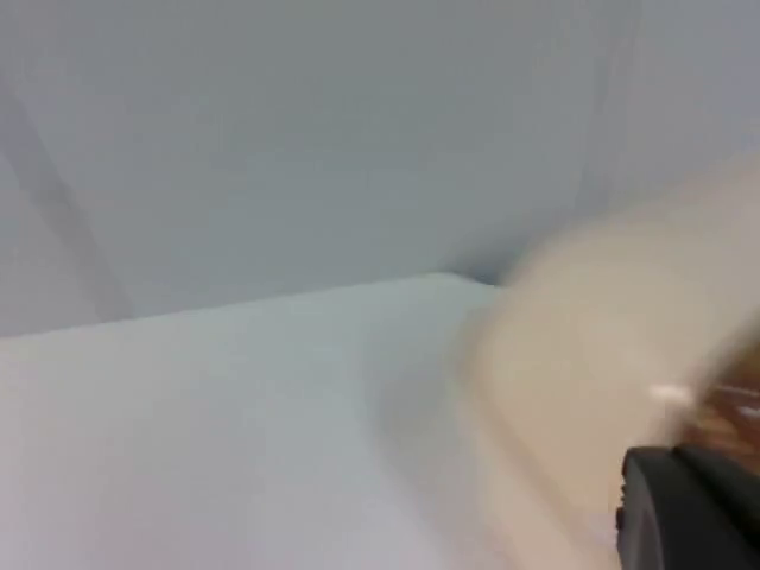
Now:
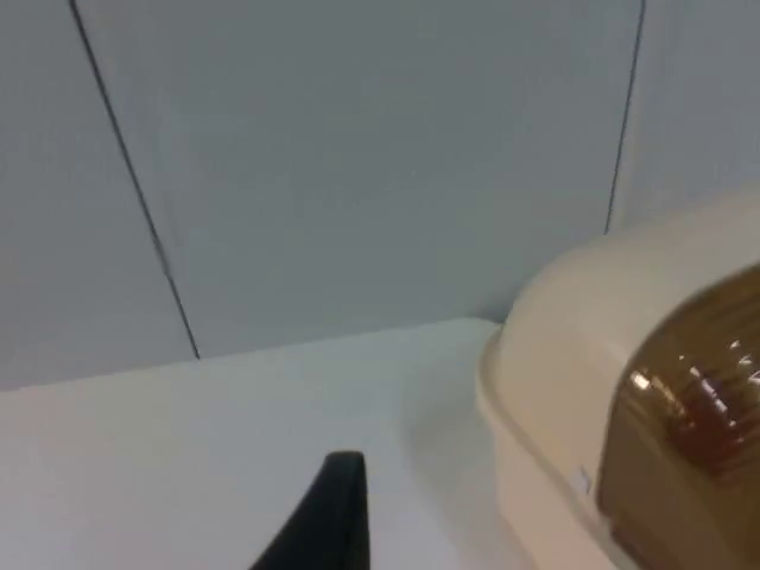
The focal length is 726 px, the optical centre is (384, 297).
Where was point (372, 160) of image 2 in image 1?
[331, 80]
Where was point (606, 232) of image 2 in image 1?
[614, 170]
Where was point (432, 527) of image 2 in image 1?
[400, 532]
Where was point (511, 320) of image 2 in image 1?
[504, 303]
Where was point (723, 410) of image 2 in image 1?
out of view
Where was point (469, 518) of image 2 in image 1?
[443, 520]
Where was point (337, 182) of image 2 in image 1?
[287, 107]
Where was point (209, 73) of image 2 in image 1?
out of view
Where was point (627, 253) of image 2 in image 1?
[671, 233]
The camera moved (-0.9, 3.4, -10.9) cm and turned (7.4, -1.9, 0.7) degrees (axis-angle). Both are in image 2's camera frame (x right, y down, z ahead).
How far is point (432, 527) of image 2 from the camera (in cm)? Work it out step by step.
In image 1: (400, 532)
Lens distortion: small
With the camera's turn undone = (400, 532) rotated by (-7.4, 1.9, -0.7) degrees = (429, 641)
Parallax in y = 641 - 527 = 114 px
Pixels from centre = 641 - 297 = 344 px
Depth = (focal length × move down - pixels from centre × move ahead) / parallax = (726 × 3.4 - 344 × (-10.9)) / 114 = (2468.4 - (-3749.6)) / 114 = 6218 / 114 = 54.5 cm
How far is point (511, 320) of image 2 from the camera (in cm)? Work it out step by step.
In image 1: (504, 303)
Lens distortion: small
With the camera's turn undone = (504, 303) rotated by (-7.4, 1.9, -0.7) degrees = (531, 396)
Parallax in y = 396 - 320 = 76 px
Pixels from centre = 396 - 297 = 99 px
Depth = (focal length × move down - pixels from centre × move ahead) / parallax = (726 × 3.4 - 99 × (-10.9)) / 76 = (2468.4 - (-1079.1)) / 76 = 3547.5 / 76 = 46.7 cm
